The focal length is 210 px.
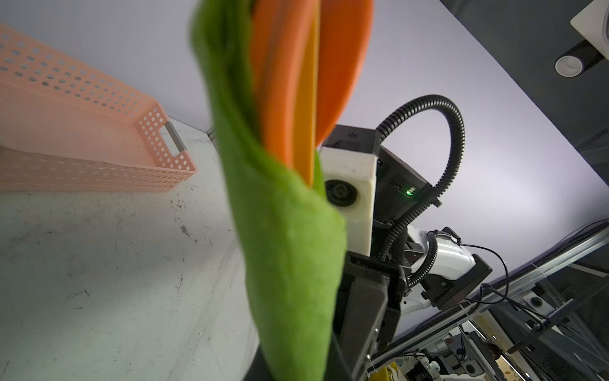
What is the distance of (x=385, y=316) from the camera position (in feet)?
0.480

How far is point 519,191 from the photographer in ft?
2.180

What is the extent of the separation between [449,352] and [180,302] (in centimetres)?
87.6

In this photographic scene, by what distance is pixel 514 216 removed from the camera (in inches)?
26.33

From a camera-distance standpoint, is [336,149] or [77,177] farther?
[77,177]

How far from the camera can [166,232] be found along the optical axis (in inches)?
16.75

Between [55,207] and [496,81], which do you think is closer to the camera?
[55,207]

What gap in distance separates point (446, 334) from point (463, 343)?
2.97 inches

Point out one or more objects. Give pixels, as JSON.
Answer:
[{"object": "wrap", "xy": [286, 247]}]

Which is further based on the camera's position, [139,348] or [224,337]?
[224,337]

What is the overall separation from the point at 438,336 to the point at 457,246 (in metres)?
0.466

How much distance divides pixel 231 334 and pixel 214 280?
0.104m

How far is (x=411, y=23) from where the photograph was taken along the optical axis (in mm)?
734

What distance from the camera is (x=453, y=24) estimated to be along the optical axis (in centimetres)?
70.4

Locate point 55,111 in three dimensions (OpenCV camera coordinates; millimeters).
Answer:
(-417, -123, 367)

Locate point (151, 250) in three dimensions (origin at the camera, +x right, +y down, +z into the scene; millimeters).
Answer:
(-258, 102, 376)

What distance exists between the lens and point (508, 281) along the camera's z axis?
640 millimetres

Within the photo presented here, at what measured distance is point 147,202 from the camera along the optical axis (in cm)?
42.8
